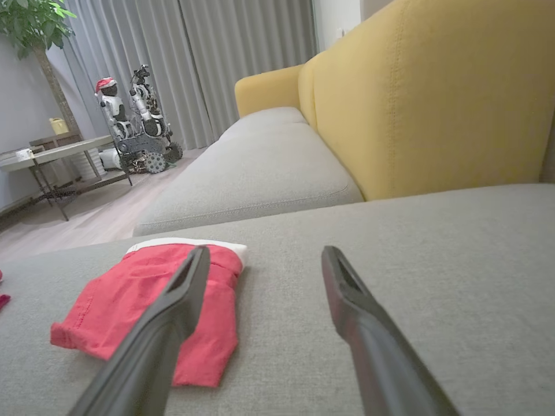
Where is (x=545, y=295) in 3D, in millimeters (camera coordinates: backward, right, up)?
(-221, 209, -68)

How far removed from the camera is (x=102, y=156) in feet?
10.718

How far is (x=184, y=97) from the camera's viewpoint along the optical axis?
3.544 metres

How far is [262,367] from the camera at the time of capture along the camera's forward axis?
0.198 meters

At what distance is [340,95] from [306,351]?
0.787 metres

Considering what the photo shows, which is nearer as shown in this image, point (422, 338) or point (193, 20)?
point (422, 338)

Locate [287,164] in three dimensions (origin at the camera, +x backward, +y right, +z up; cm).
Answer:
(-78.3, 2.7, 11.6)

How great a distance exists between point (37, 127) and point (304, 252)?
11.527 ft

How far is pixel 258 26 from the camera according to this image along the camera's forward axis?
3281 millimetres

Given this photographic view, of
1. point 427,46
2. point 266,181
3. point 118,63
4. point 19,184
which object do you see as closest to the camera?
point 427,46

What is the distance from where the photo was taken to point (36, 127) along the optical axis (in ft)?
8.882

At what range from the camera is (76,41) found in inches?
130.88

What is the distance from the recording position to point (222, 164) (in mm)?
892

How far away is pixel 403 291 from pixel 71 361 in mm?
298

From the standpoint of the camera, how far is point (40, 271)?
419 millimetres

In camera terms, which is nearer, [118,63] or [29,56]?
[29,56]

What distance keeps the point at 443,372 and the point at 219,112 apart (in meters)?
3.752

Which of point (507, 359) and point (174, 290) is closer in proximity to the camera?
point (174, 290)

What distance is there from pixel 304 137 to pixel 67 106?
3025 mm

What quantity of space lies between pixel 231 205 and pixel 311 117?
4.047 feet

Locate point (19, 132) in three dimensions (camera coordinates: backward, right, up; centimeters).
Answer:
(-251.9, -238.9, 71.3)

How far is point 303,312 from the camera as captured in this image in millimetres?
239

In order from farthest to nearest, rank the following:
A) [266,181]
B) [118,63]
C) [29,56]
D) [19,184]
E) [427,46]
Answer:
1. [118,63]
2. [29,56]
3. [19,184]
4. [266,181]
5. [427,46]
